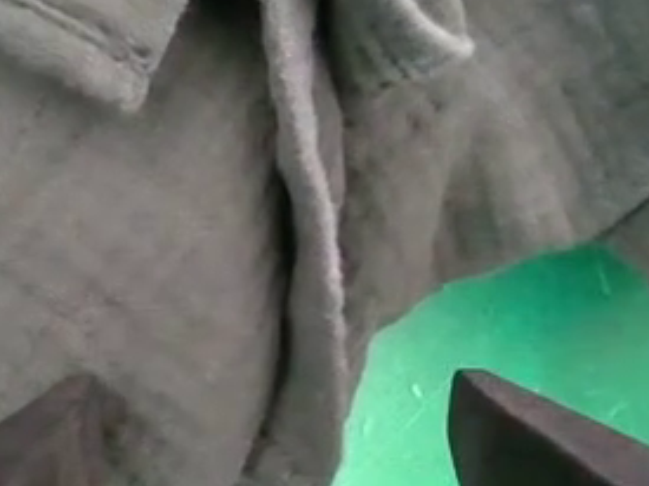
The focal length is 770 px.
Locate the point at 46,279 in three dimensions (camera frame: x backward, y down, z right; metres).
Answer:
(-0.102, 0.005, -0.039)

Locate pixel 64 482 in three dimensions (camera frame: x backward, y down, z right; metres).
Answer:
(-0.081, 0.027, -0.029)

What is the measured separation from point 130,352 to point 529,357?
158 mm

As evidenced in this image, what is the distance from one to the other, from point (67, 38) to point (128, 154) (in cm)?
1.9

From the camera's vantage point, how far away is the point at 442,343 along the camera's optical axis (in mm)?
221

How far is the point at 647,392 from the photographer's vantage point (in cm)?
25.6

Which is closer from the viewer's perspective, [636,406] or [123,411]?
[123,411]

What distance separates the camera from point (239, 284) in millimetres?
111

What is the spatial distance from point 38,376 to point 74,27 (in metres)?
0.047

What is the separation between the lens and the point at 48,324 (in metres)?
0.101

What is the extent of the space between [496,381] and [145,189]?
0.180 feet

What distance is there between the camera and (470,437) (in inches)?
4.02

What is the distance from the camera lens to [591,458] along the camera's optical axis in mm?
81

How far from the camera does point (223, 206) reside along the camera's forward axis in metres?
0.111

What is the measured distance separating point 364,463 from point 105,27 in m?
0.142

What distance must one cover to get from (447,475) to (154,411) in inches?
5.09

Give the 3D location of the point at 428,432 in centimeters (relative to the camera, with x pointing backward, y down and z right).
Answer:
(-21.4, 5.2, 2.8)

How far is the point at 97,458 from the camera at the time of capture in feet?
0.329

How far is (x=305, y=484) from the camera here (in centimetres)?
12.3
